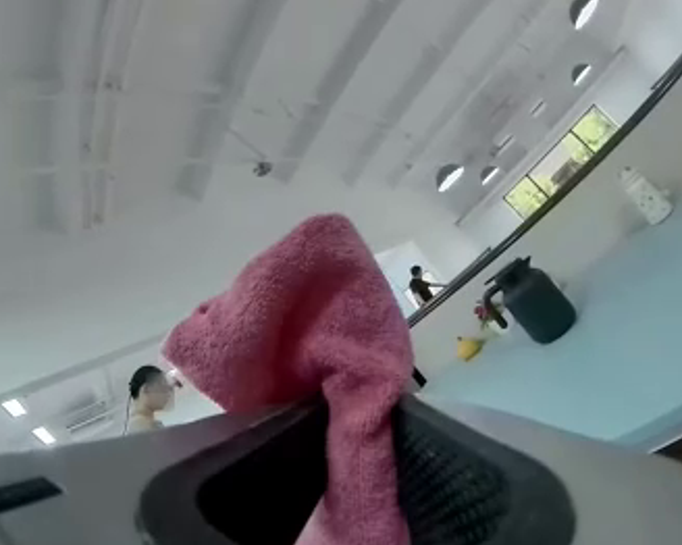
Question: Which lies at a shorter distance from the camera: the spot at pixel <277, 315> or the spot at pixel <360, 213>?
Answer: the spot at pixel <277, 315>

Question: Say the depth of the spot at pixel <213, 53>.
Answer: roughly 7.3 ft

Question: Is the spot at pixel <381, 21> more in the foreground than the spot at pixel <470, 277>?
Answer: no

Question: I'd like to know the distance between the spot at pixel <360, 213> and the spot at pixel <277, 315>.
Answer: roughly 17.3 ft

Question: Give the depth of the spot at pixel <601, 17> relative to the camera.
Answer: roughly 11.3 ft

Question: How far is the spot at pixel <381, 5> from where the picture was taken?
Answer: roughly 9.2 ft

